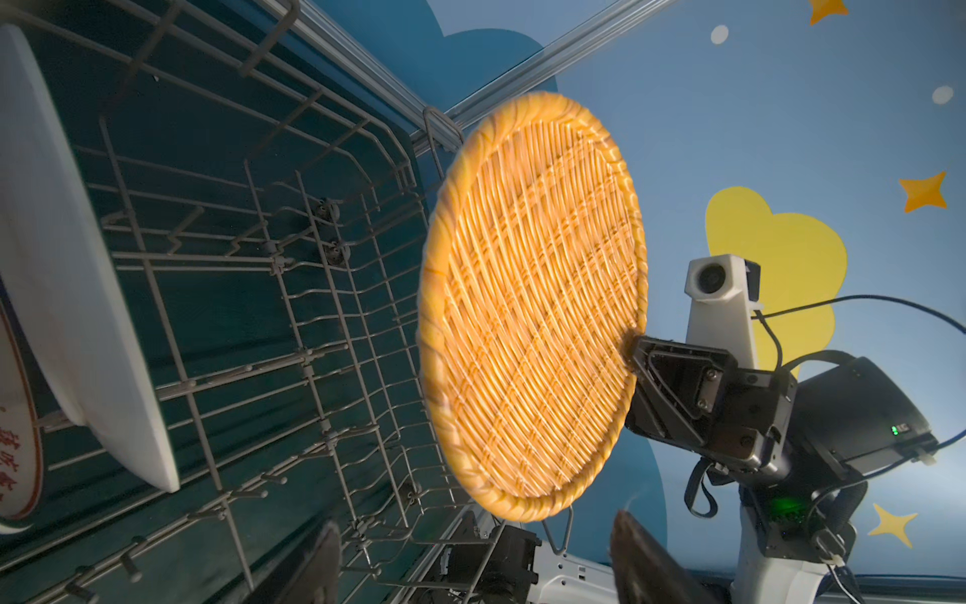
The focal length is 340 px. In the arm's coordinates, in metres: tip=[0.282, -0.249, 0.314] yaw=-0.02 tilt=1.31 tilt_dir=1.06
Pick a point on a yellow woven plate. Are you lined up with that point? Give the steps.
Yellow woven plate: pixel (535, 267)
Going straight down, the gripper lands at: (79, 556)
Error right in the image ≈ 0.020 m
Error up in the image ≈ 0.097 m
Image right, in the arm's axes = (cos(yaw), sin(yaw)) = (cos(-0.02), sin(-0.02)) = (1.000, -0.020)
Image up, in the arm's axes = (-sin(yaw), cos(yaw)) = (0.020, 1.000)
Move = error right * image right + error up * image up = 0.020 * (1.000, -0.020) + 0.097 * (0.020, 1.000) = (0.022, 0.097) m
Goal = tip + move = (0.282, -0.249) + (0.022, 0.097) = (0.304, -0.152) m
Distance to move = sqrt(0.022^2 + 0.097^2) = 0.099 m
Lined up (within 0.02 m)? 0.099 >= 0.02, so no
